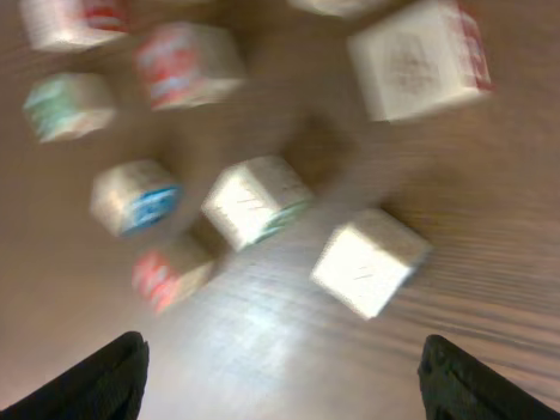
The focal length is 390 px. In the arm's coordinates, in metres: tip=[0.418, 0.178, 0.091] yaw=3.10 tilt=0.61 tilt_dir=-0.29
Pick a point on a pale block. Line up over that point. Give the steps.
Pale block: pixel (373, 254)
Where the gripper would land: (382, 260)
Offset right in the picture ≈ -0.004 m
Offset up in the picture ≈ 0.002 m
Picture right, in the arm's axes = (cos(yaw), sin(yaw)) = (cos(3.10), sin(3.10)) = (-0.999, 0.042)
Picture up, in the arm's axes = (-sin(yaw), cos(yaw)) = (-0.042, -0.999)
Move = offset right · picture right + offset up · picture up = -0.004 · (-0.999, 0.042) + 0.002 · (-0.042, -0.999) = (0.004, -0.002) m
New position = tip + move = (0.418, 0.178) + (0.004, -0.002) = (0.422, 0.176) m
Length of the move = √(0.004² + (-0.002)²) = 0.004 m
Lined up before the move (within 0.02 m)? 0.004 < 0.02, so yes
